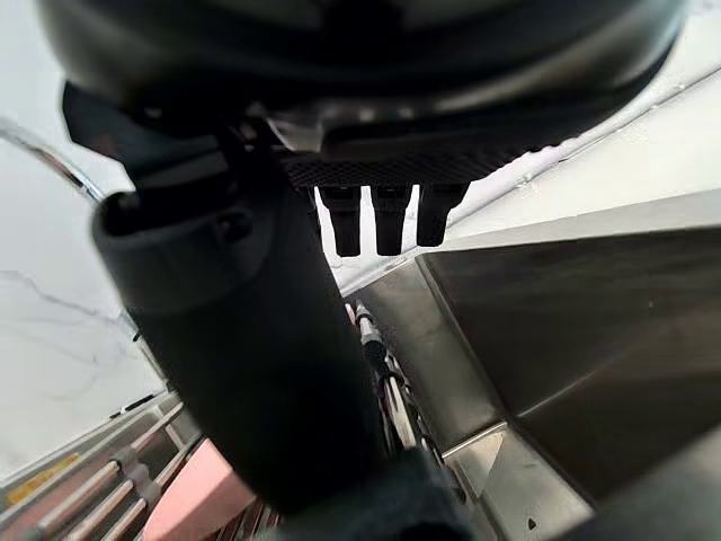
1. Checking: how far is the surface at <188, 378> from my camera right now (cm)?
5cm
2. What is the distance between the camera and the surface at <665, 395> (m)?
0.10m
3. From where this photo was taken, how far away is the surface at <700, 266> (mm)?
69mm
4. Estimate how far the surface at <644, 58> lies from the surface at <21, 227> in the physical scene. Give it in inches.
25in
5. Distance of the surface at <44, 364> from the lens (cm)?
47cm
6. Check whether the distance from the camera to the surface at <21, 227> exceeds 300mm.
yes
